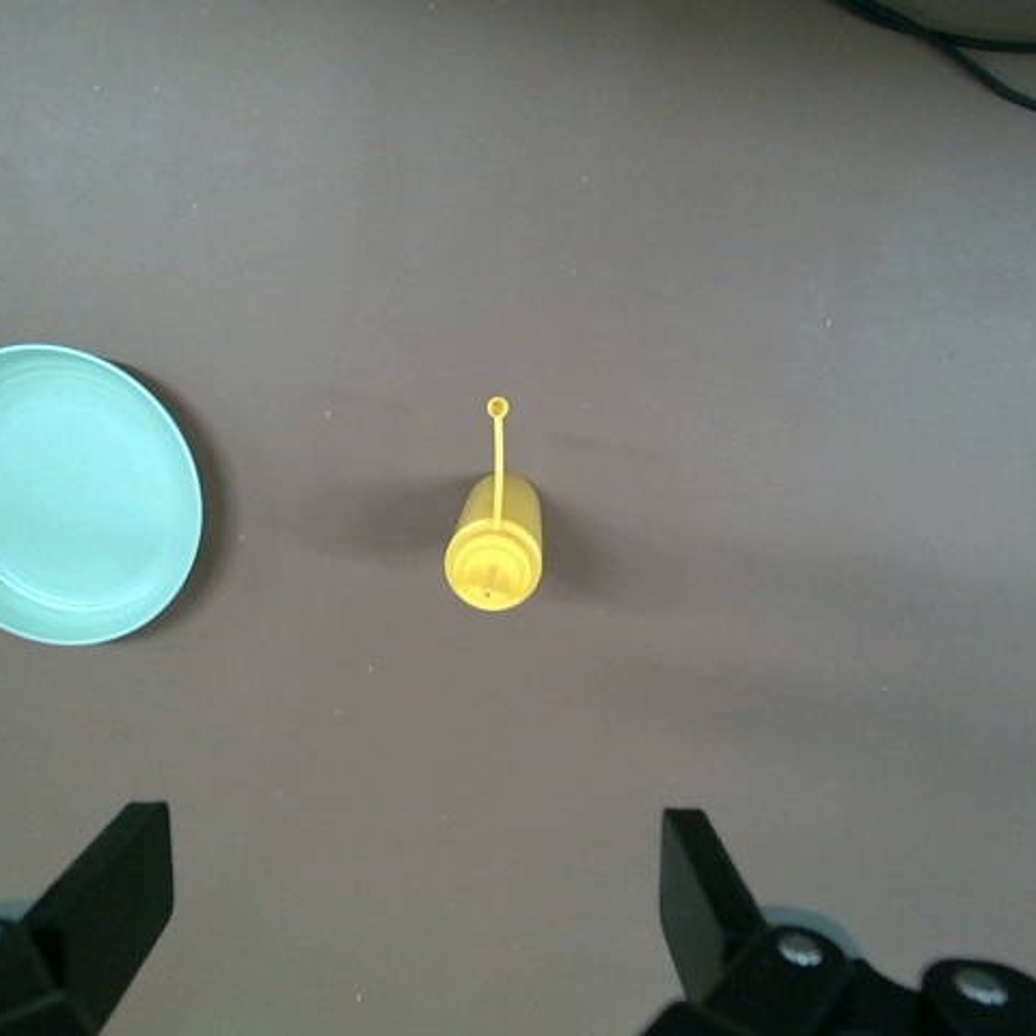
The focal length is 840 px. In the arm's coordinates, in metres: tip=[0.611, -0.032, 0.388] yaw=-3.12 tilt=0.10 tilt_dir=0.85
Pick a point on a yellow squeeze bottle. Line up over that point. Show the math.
Yellow squeeze bottle: pixel (495, 560)
Going straight down, the gripper lands at: (483, 553)
Gap right in the picture ~ 0.005 m
Gap up in the picture ~ -0.003 m
Picture right, in the arm's axes = (cos(yaw), sin(yaw)) = (cos(-3.12), sin(-3.12)) = (-1.000, -0.022)
Picture up, in the arm's axes = (-sin(yaw), cos(yaw)) = (0.022, -1.000)
Move = gap right * picture right + gap up * picture up = 0.005 * (-1.000, -0.022) + (-0.003) * (0.022, -1.000) = (-0.005, 0.003) m
New position = tip + move = (0.611, -0.032) + (-0.005, 0.003) = (0.606, -0.029) m
Length of the move = sqrt((-0.005)**2 + 0.003**2) = 0.006 m
Lined up before moving (within 0.02 m)? 0.006 < 0.02, so yes
